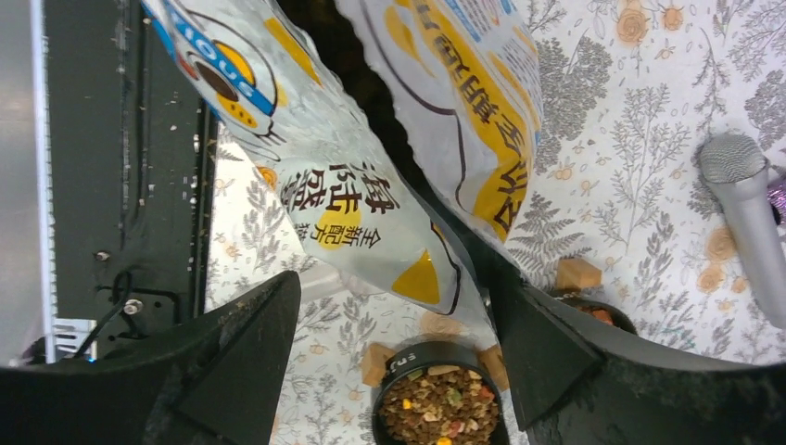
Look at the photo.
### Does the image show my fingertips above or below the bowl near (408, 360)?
The fingertips appear above the bowl near (408, 360) in the image.

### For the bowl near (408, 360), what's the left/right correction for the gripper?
I'd say 0.5 in right.

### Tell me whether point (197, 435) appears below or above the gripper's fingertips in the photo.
In the photo, point (197, 435) is below the gripper's fingertips.

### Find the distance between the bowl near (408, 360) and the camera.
Roughly 14.9 in.

